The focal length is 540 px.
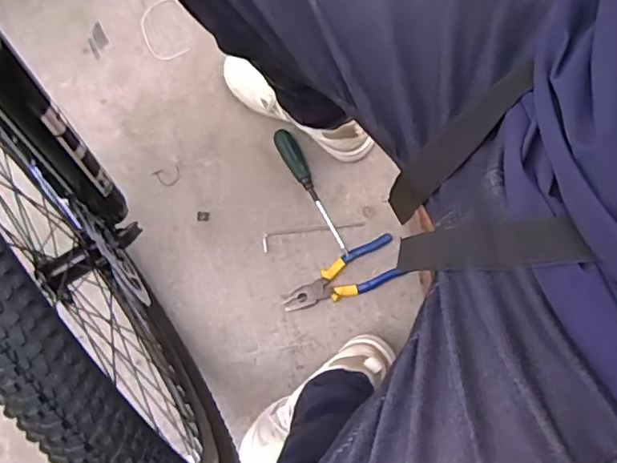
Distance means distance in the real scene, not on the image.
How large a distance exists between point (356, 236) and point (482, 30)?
0.456 m

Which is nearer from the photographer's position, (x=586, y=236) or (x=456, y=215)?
(x=586, y=236)

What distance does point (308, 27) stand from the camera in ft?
1.387

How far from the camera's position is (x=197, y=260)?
2.818ft

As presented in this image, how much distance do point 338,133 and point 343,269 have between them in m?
0.207

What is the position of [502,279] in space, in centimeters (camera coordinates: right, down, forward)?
(13.6, 3.4, 37.9)

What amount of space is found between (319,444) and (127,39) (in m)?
0.776

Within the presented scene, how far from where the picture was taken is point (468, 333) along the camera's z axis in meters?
0.387

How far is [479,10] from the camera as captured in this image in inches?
16.79

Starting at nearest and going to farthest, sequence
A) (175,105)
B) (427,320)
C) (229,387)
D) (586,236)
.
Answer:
1. (586,236)
2. (427,320)
3. (229,387)
4. (175,105)

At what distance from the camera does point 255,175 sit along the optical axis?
88.1 cm

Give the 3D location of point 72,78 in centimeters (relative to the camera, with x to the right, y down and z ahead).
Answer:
(-40.2, -26.0, 91.9)

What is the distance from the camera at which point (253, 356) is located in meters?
0.825

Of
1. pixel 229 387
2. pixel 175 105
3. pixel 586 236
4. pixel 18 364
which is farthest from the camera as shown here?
pixel 175 105

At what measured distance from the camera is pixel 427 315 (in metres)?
0.415

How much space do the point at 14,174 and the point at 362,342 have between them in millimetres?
474

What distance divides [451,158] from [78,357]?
0.982ft

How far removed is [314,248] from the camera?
0.851m

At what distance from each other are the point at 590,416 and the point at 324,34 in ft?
1.083

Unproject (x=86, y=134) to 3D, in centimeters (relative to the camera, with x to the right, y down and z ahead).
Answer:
(-36.7, -16.1, 89.5)

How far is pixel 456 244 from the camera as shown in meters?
0.416

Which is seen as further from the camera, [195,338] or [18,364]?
[195,338]

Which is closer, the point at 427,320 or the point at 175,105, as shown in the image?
the point at 427,320
